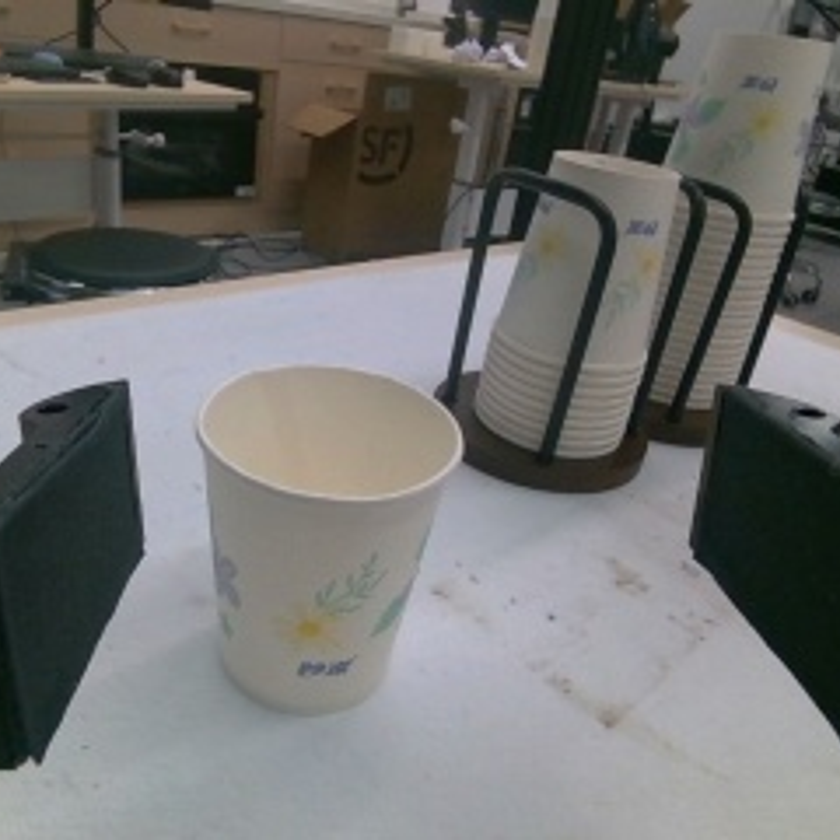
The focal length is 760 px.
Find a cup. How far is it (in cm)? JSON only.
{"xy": [330, 446], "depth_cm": 23.2}
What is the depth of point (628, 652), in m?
0.254
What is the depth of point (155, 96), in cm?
148.0
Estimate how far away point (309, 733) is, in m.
0.210
